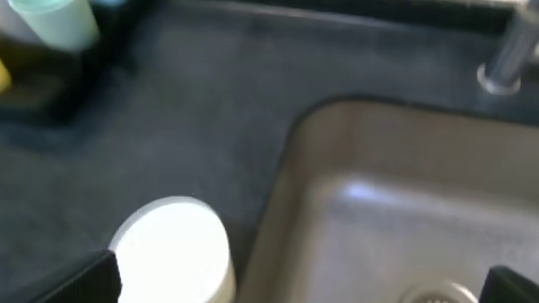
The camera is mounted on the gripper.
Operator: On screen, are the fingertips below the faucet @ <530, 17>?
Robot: yes
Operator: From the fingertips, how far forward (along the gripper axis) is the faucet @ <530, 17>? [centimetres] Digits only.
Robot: 30.2
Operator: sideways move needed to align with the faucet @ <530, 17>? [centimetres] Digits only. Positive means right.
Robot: 21.2
